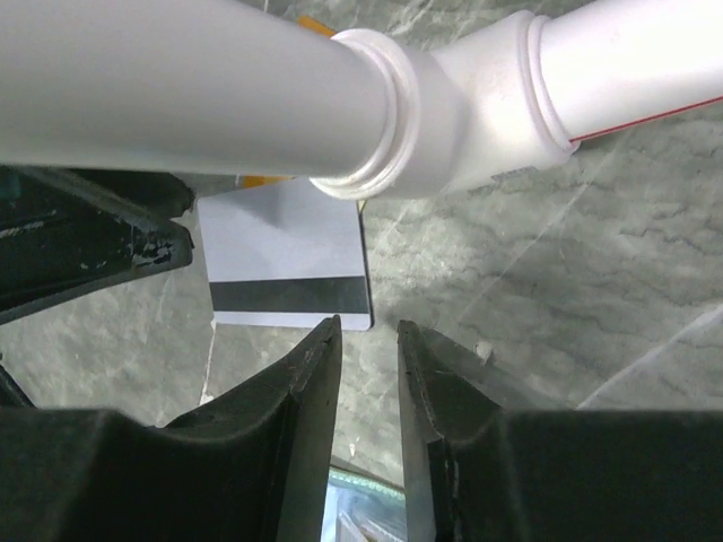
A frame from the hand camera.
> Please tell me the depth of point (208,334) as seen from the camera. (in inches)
9 in
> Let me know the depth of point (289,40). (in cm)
7 cm
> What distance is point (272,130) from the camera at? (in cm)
7 cm
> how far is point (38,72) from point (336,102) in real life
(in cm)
4 cm
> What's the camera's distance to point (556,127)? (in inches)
4 in
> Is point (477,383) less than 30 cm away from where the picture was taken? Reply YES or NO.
YES
